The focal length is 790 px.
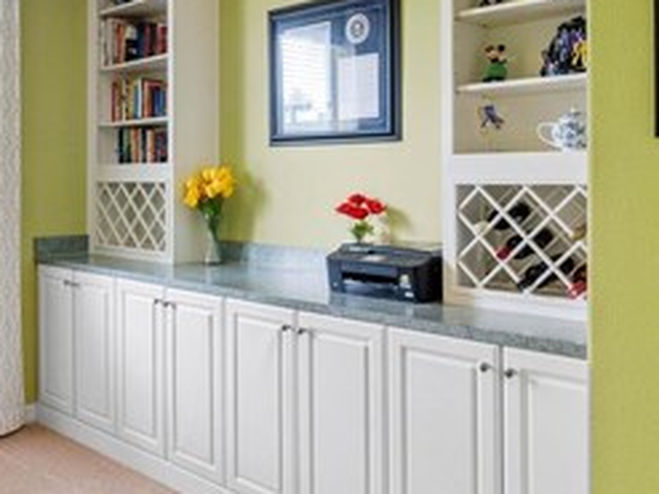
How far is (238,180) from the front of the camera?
13.2 ft

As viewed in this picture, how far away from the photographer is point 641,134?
1.12m

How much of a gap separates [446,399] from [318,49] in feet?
5.86

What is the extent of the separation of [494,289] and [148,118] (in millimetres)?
2116

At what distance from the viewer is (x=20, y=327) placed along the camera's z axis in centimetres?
402

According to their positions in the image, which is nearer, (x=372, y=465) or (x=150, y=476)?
(x=372, y=465)

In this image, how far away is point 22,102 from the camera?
13.2ft

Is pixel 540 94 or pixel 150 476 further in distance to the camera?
pixel 150 476

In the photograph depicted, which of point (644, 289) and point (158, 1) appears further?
point (158, 1)

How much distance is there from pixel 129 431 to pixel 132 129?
1629mm

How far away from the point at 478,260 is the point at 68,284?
216 cm

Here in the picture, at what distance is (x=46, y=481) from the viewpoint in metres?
3.47

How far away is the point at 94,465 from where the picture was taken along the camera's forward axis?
368 centimetres

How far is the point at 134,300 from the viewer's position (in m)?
3.60

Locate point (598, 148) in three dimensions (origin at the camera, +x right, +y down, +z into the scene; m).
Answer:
(0.37, -0.14, 1.17)

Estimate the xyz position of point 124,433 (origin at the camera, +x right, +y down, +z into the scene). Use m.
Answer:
(-0.97, 0.86, 3.70)

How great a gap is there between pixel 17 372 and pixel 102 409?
0.57 m

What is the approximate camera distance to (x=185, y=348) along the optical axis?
3359mm

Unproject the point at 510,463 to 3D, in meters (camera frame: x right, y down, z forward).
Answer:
(0.49, 0.59, 2.38)

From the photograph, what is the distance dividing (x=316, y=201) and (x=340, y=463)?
1.28 m

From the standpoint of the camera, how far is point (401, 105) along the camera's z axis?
3342mm

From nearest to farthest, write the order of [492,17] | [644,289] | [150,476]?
[644,289] → [492,17] → [150,476]

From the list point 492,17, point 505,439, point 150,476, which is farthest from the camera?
point 150,476
